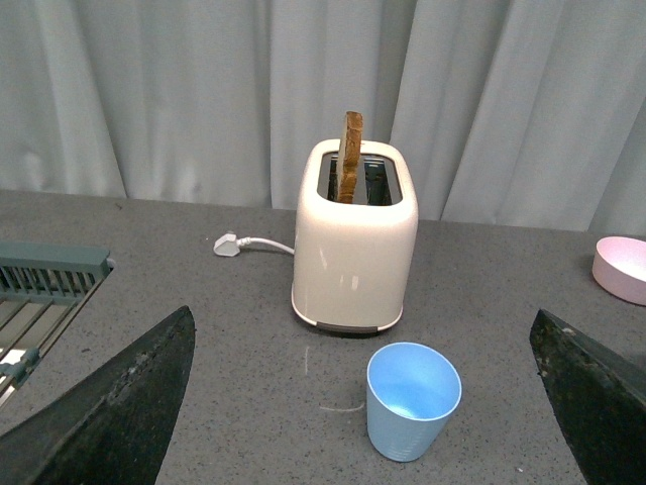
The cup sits 0.302 m from the gripper's fingertips.
